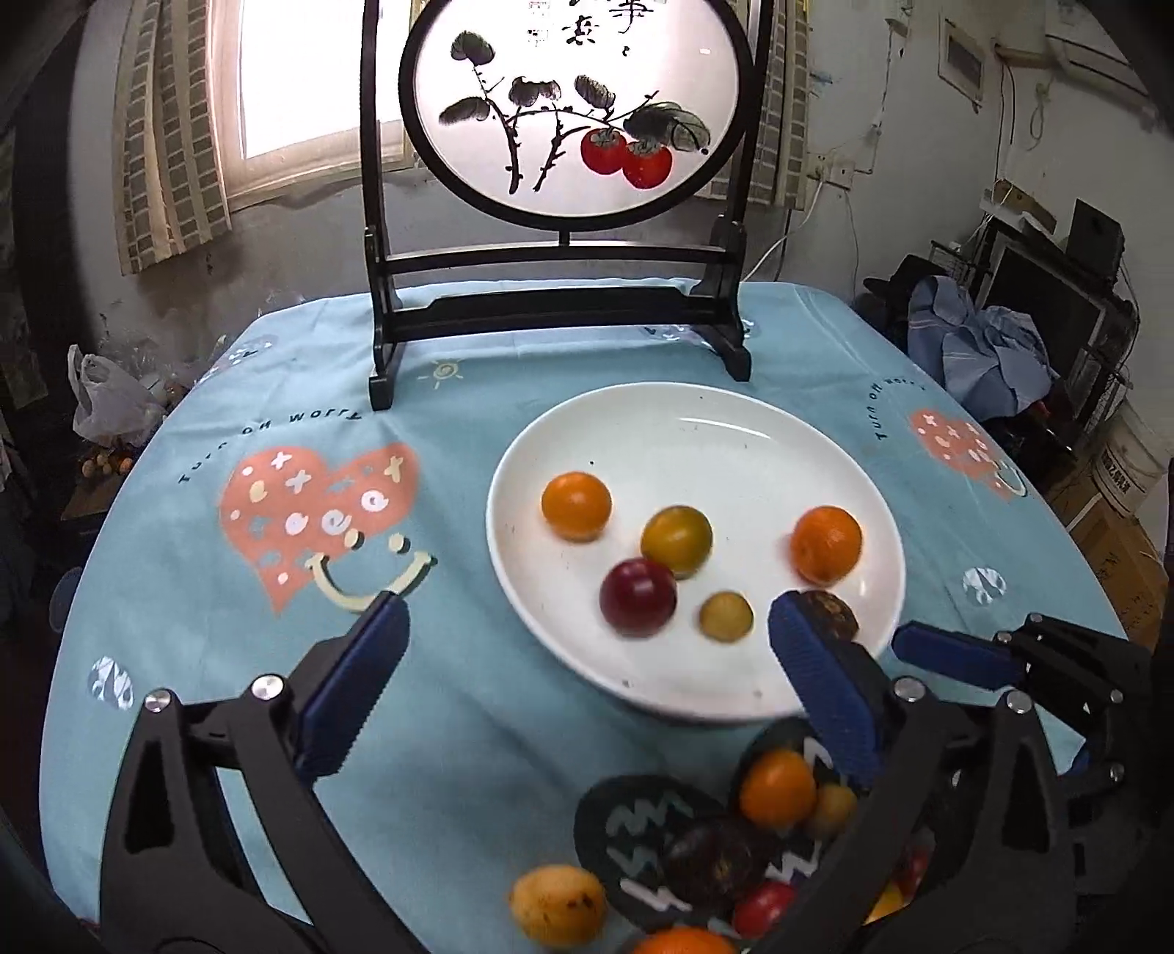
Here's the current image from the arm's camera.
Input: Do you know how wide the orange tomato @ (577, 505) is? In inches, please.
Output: 1.5in wide.
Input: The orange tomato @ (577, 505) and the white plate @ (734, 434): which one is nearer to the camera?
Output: the orange tomato
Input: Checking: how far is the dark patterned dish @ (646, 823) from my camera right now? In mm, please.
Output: About 148mm.
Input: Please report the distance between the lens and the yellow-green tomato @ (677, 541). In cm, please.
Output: Around 22.2cm.
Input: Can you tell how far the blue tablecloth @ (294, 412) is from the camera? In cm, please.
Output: It's 33.5cm away.
